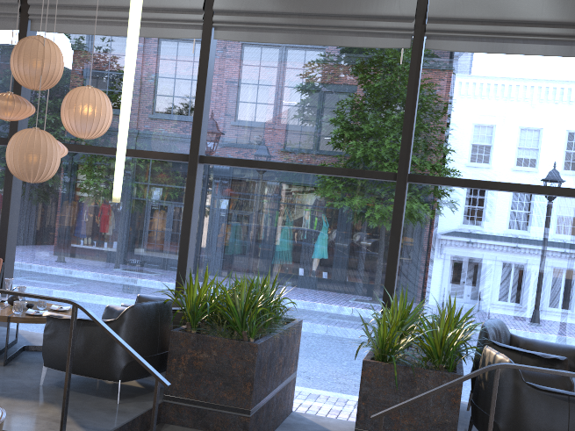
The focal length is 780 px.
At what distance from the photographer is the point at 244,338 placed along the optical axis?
19.1 feet

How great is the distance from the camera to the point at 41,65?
6.71 m

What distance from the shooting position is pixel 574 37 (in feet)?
23.4

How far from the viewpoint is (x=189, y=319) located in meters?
5.98

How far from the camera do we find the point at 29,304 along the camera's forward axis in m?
6.92

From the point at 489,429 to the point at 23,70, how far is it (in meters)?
4.86

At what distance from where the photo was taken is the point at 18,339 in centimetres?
760

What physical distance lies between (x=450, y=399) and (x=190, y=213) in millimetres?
3408

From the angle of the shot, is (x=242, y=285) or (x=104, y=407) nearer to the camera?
(x=104, y=407)

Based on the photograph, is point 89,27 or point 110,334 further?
point 89,27

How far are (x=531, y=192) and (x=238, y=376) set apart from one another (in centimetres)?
325

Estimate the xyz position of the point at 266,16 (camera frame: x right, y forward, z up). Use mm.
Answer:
(-212, 7694, 1941)

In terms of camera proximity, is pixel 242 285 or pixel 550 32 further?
pixel 550 32

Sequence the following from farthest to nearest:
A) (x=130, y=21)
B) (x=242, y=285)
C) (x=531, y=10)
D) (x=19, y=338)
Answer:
(x=19, y=338) > (x=531, y=10) > (x=242, y=285) > (x=130, y=21)

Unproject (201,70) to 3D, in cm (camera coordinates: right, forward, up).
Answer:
(-86, 782, 145)

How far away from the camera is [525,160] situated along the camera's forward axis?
23.8 metres

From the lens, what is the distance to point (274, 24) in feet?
25.2

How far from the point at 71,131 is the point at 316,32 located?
8.30 feet

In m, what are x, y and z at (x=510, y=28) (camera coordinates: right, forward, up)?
(1.99, 7.22, 1.67)

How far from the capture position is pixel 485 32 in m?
7.27

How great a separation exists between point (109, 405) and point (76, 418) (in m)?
0.46

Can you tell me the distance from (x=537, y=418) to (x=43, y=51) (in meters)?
4.90

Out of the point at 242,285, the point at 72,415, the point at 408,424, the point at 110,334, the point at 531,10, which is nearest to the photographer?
the point at 110,334
